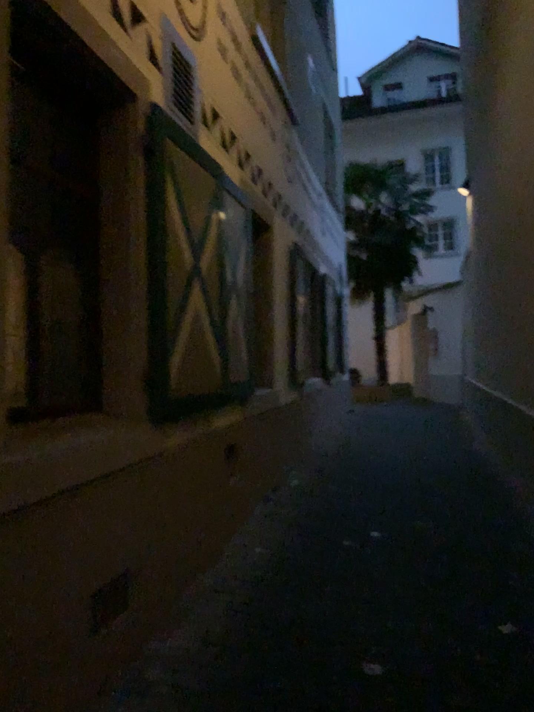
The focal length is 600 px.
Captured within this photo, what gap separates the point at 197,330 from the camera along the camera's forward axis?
3299 mm

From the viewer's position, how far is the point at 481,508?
4.55 meters

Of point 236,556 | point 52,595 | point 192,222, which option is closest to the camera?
point 52,595

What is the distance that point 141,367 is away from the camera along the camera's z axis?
109 inches

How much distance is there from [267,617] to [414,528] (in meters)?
1.68

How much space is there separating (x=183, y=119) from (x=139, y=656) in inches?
104

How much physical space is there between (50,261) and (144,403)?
76cm

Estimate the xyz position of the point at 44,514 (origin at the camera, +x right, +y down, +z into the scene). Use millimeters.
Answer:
(-734, 551, 1976)

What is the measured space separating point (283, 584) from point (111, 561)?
1.20 m

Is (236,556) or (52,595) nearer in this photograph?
(52,595)

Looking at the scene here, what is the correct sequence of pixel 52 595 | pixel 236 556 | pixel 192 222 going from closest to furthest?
pixel 52 595
pixel 192 222
pixel 236 556

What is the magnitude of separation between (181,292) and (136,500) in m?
1.07

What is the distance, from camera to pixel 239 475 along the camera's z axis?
4418 millimetres

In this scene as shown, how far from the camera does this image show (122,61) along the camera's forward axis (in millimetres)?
2611

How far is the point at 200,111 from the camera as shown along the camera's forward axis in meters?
3.75

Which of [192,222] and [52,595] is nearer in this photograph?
[52,595]

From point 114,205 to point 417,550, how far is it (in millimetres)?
2749

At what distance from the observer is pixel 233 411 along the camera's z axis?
422cm

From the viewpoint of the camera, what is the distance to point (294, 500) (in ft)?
16.0

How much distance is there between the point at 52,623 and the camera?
6.56 ft

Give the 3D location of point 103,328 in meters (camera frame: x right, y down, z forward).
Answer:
(-0.76, -0.09, 2.78)

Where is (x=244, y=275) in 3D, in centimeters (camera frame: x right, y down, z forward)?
(-15, -53, 437)
